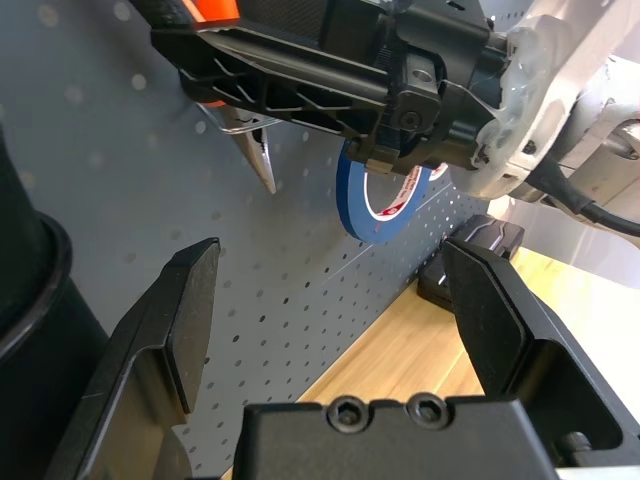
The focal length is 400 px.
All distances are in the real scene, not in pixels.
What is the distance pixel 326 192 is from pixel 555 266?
423 mm

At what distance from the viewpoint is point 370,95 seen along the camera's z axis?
0.404 ft

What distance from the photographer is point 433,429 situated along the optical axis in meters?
0.060

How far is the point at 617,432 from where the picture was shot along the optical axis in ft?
0.219

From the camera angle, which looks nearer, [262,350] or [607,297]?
[262,350]

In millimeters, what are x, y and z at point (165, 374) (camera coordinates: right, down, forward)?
(-33, 28, 84)

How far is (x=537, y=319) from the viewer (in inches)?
3.41

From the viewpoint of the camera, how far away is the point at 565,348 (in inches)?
3.14

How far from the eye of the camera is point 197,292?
10.4 centimetres

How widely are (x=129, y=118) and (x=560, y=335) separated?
0.151 m

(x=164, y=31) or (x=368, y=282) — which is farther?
(x=368, y=282)

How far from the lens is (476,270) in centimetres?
10.9

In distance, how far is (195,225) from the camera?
18.9 centimetres

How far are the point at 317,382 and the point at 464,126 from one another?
0.977 feet

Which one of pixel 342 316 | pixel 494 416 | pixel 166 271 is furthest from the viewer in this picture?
pixel 342 316

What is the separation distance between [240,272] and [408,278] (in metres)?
0.294

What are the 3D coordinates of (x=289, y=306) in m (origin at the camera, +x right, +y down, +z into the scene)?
(-0.022, 0.046, 0.288)

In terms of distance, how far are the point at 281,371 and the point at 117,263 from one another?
0.188m

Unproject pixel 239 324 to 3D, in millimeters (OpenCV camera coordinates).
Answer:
(-50, 51, 248)

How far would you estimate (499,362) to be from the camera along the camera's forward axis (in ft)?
0.311

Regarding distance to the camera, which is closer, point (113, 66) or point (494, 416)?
point (494, 416)

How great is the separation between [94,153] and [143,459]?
107mm

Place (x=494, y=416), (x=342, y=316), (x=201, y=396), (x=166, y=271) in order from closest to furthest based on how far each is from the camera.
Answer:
(x=494, y=416), (x=166, y=271), (x=201, y=396), (x=342, y=316)
